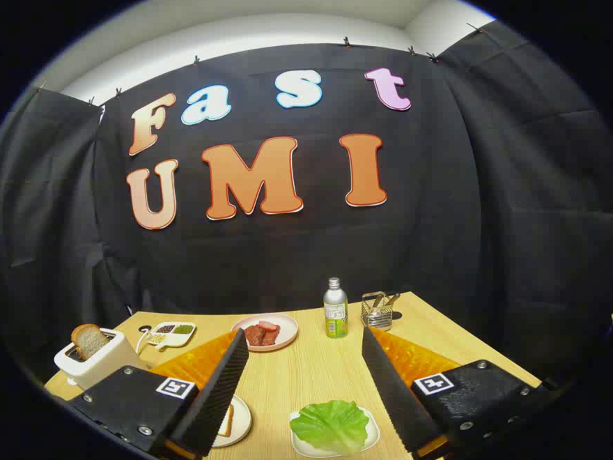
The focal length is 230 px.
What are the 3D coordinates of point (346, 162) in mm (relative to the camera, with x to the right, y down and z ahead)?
(142, -277, 769)

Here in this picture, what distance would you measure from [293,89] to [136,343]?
1.15m

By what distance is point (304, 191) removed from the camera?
78.3 cm

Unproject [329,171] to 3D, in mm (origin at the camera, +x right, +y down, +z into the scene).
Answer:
(79, -234, 774)

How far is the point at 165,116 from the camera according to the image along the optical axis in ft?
2.48

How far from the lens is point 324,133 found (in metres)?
0.76

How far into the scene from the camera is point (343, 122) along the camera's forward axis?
0.75 meters

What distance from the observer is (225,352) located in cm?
10.4

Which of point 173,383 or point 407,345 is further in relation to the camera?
point 407,345

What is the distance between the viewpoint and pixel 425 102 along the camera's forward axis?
74.2cm

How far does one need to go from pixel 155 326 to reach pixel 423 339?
2.743 ft

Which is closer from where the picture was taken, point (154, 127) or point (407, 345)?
point (407, 345)

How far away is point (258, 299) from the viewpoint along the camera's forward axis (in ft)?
2.73

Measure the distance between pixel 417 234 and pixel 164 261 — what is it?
3.446 feet

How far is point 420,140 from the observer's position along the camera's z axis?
2.500 ft

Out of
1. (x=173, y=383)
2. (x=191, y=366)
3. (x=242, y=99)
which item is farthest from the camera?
(x=242, y=99)

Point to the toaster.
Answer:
(92, 358)

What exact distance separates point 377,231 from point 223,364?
0.77m
